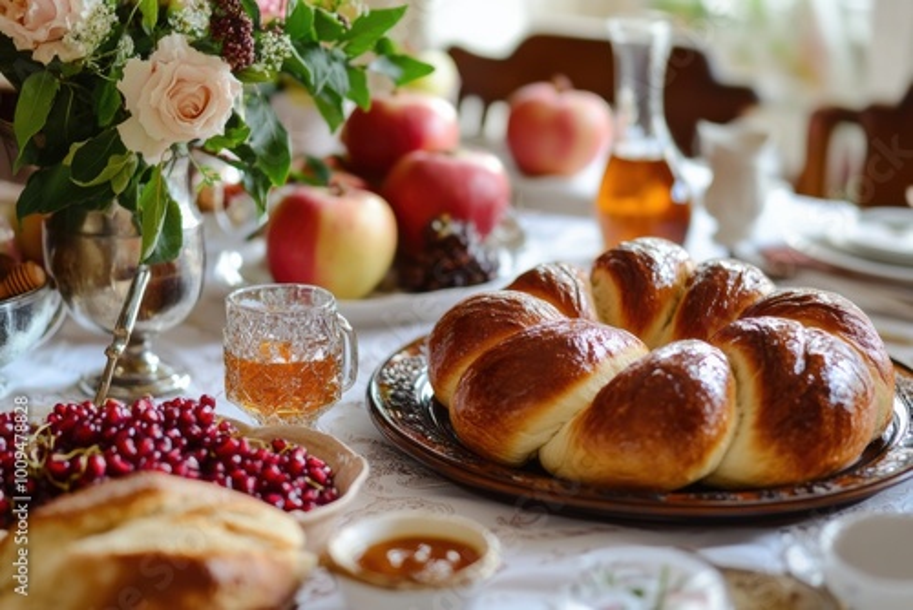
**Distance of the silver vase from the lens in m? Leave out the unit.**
1.40

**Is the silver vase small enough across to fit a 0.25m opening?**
Yes.

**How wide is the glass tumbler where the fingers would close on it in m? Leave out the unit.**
0.09

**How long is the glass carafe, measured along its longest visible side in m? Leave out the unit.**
0.18

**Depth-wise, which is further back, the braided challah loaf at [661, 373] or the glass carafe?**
glass carafe

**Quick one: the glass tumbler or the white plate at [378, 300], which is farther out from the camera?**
white plate

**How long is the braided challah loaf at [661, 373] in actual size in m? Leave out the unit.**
0.29

